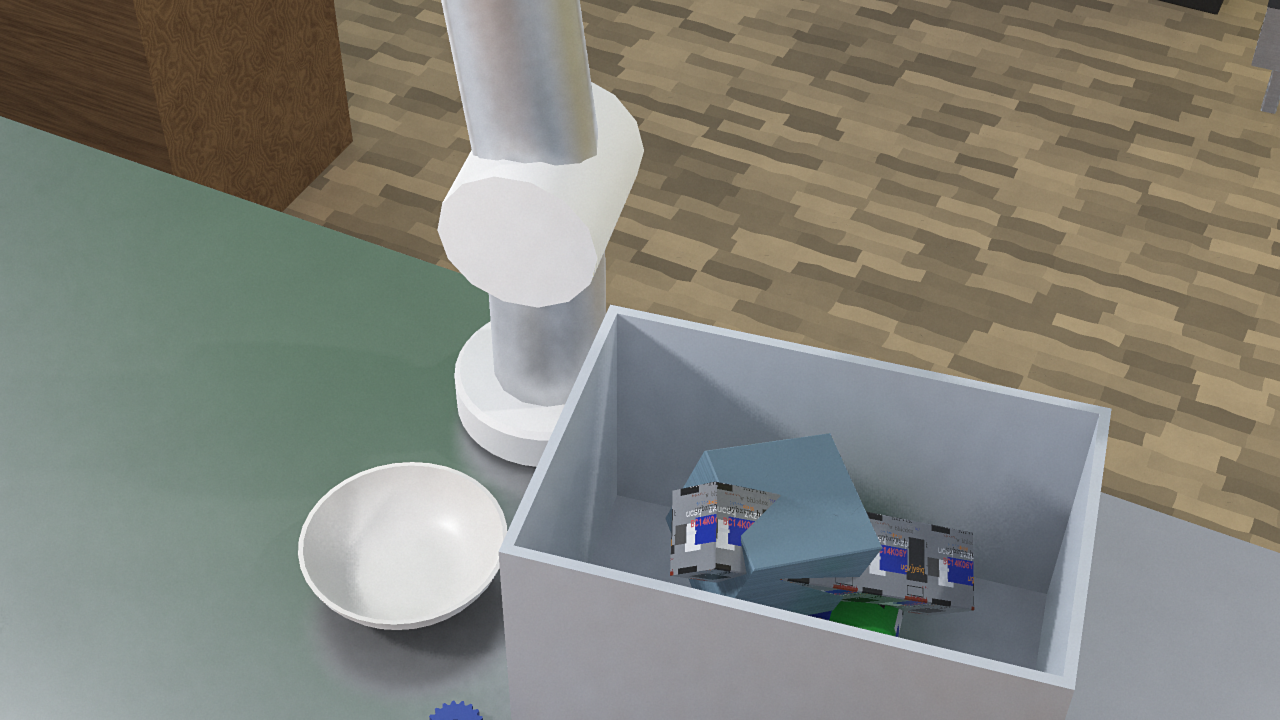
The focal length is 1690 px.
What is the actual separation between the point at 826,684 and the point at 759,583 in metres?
0.065

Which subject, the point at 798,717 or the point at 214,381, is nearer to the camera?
the point at 798,717

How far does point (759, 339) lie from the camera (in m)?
1.005

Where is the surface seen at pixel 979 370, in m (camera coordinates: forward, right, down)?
(2.407, 0.483, 0.015)

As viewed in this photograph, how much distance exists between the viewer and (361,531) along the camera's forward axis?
43.45 inches

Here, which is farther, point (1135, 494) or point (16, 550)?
point (1135, 494)

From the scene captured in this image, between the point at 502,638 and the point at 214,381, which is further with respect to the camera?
the point at 214,381

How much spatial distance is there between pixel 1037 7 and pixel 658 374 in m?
2.249

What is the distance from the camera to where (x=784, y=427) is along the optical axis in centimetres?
104.6

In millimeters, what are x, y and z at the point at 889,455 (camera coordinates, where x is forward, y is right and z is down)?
(1036, 153, 59)

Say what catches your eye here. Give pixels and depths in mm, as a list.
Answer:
- bowl (402, 545): 1103 mm

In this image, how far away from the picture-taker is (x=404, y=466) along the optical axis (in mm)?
1109

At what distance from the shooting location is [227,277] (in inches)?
50.92

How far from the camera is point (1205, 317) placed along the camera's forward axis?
2490 mm

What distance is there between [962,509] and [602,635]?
0.266 m

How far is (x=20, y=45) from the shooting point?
7.582 feet

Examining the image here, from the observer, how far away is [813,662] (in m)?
0.875

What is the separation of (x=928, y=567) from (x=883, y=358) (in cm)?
145.0
